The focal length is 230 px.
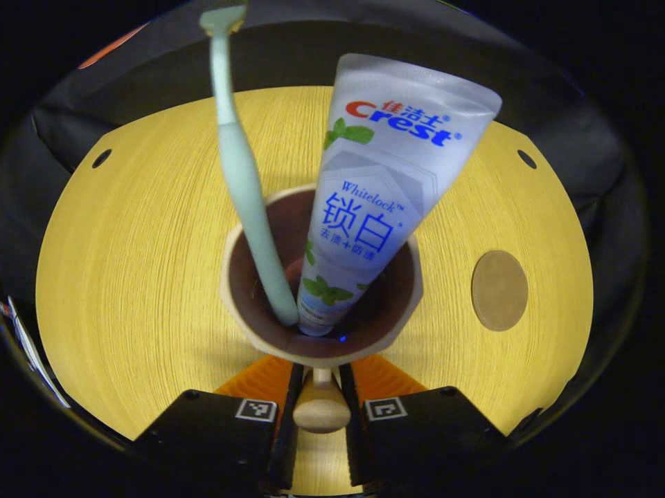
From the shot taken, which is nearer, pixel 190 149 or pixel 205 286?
pixel 205 286

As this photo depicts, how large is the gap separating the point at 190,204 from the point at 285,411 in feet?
0.88

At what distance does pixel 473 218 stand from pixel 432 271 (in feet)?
0.36

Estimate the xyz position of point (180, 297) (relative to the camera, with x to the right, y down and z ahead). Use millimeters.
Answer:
(-165, 59, 195)

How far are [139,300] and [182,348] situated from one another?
8.9 cm

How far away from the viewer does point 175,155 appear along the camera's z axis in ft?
0.84

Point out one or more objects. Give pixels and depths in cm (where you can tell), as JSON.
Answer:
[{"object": "white toothpaste tube", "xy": [377, 180]}, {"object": "yellow wooden desktop", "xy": [145, 263], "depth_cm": 20.0}, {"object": "beige cup", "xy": [242, 303]}, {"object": "pale green toothbrush", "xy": [242, 173]}, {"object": "round brown coaster", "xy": [499, 289], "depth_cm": 22.1}]

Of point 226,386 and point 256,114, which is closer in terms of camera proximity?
point 226,386

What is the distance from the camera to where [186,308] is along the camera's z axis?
19.1 cm

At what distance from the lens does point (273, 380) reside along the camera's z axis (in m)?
0.09

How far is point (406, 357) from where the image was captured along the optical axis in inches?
7.60

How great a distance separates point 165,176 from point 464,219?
424mm

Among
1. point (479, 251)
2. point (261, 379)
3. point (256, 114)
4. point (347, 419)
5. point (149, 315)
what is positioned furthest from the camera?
point (256, 114)

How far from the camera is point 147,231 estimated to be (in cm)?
21.4

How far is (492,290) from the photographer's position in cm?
22.0

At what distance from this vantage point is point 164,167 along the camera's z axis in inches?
9.74

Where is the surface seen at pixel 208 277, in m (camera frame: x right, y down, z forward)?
(-0.130, 0.034, 0.205)

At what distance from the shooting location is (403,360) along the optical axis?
0.19 metres
